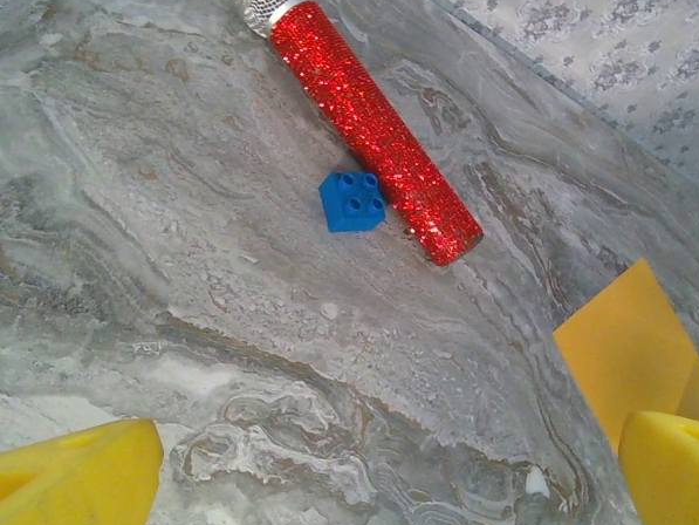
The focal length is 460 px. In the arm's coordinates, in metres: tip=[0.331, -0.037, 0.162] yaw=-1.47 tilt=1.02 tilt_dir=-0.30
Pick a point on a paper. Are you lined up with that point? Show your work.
Paper: at (626, 349)
Going straight down, the gripper lands at: (215, 467)
Gap right in the image ≈ 0.339 m
Gap up in the image ≈ 0.102 m
Image right, in the arm's axes = (cos(yaw), sin(yaw)) = (cos(-1.47), sin(-1.47)) = (0.101, -0.995)
Image up, in the arm's axes = (-sin(yaw), cos(yaw)) = (0.995, 0.101)
Move = gap right × image right + gap up × image up = 0.339 × (0.101, -0.995) + 0.102 × (0.995, 0.101) = (0.136, -0.327) m
Target = tip + move = (0.331, -0.037) + (0.136, -0.327) = (0.467, -0.364) m
Length of the move = √(0.136² + (-0.327)²) = 0.354 m
Lined up (within 0.02 m)? 0.354 ≥ 0.02, so no
